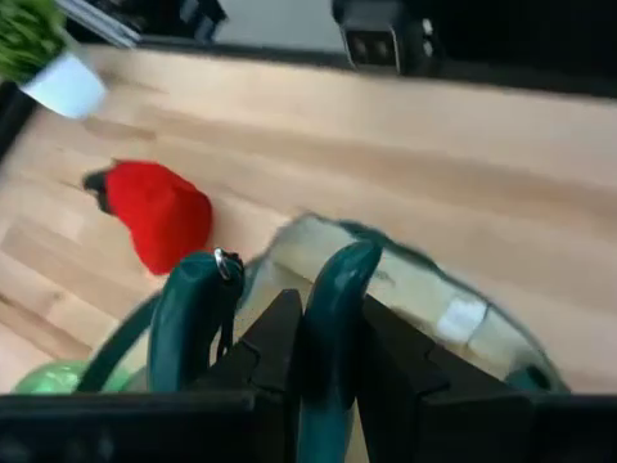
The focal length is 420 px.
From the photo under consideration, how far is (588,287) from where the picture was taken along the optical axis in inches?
9.78

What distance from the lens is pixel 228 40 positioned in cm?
43.0

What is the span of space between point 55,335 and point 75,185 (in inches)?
6.19

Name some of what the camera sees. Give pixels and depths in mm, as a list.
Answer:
- bag [450, 315]: 137 mm

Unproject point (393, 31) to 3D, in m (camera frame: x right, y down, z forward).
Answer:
(0.060, -0.142, 0.299)

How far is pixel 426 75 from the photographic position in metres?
0.334

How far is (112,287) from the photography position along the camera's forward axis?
0.361m

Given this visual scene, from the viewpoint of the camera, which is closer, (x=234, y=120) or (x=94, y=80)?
(x=234, y=120)

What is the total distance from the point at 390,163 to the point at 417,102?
57 millimetres

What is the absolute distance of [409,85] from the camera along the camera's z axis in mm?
338

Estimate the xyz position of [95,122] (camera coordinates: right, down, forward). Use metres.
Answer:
(-0.238, -0.122, 0.453)

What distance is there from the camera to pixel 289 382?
64 millimetres

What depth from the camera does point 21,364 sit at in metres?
0.363

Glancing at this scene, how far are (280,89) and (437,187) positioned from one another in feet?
0.569

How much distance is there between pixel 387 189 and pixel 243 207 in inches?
4.67

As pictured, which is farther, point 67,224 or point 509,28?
point 67,224

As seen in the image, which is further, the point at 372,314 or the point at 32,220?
the point at 32,220

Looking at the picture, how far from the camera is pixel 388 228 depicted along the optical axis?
30.0 cm
